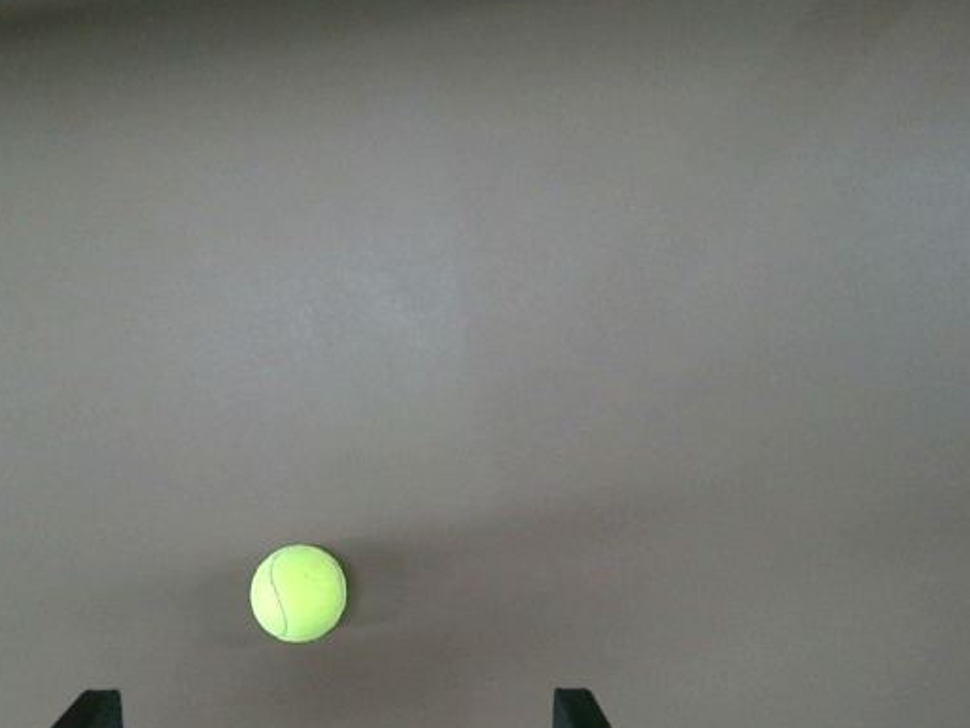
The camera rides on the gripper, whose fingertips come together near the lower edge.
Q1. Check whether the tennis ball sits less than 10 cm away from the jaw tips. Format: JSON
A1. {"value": false}

